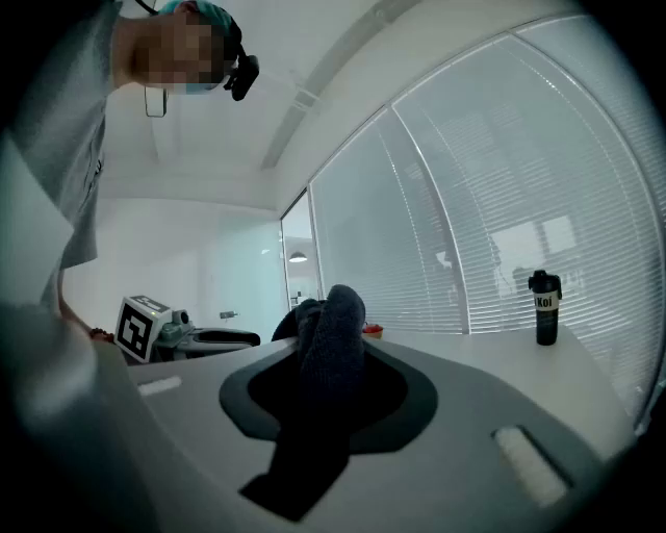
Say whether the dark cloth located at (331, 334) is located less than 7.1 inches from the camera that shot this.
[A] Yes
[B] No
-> A
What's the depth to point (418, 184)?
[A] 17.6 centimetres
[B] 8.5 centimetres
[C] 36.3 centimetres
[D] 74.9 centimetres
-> D
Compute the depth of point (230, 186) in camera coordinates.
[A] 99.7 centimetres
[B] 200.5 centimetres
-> B
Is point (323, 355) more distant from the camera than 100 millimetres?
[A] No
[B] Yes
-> A
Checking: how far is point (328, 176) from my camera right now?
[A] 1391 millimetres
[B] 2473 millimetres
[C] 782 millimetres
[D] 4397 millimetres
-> A
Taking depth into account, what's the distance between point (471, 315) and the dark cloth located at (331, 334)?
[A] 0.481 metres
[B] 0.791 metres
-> B
